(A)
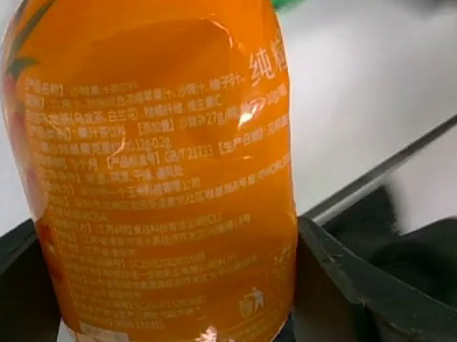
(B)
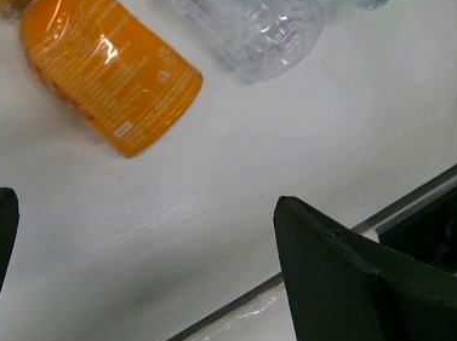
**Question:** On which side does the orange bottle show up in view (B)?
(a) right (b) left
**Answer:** b

